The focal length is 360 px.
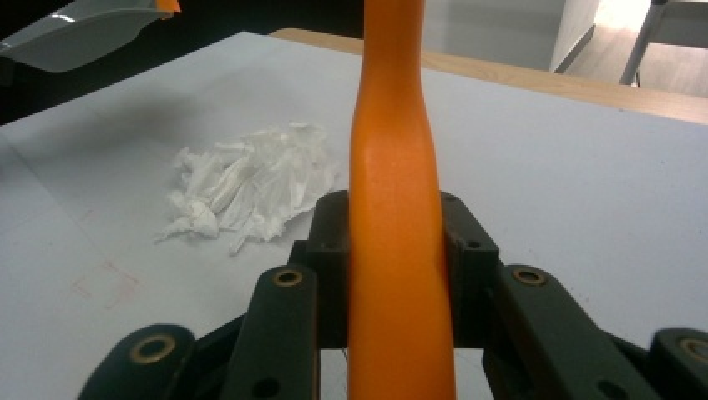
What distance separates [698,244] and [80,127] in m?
0.592

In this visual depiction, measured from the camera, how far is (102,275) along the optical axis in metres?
0.255

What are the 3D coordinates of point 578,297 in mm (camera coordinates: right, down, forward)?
(130, 57, 207)

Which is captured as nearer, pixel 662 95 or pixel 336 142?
pixel 336 142

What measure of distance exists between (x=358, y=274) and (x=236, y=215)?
219 millimetres

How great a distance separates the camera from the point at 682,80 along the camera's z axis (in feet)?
5.128

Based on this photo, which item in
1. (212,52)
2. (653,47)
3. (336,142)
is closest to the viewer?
(336,142)

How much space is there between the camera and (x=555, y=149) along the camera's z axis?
1.017ft

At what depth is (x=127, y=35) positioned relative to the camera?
312 millimetres

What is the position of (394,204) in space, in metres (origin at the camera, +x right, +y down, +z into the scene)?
(0.010, 0.001, 0.087)

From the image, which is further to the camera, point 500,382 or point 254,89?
point 254,89

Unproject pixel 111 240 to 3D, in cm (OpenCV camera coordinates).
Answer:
(-18.9, 3.2, 28.1)

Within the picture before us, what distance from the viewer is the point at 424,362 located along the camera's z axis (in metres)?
0.071

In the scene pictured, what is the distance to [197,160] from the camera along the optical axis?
31.3cm

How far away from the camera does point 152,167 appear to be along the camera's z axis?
352 mm

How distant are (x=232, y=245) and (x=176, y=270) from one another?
0.041 m

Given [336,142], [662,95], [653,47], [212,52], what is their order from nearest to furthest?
[336,142] → [662,95] → [212,52] → [653,47]

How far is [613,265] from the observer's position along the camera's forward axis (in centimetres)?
22.1

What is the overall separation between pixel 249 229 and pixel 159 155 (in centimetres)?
16.8

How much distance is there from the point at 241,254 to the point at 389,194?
19.4cm

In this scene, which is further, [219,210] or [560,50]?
[560,50]

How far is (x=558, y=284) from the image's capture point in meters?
0.068

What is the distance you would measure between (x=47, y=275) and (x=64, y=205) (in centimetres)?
8.5
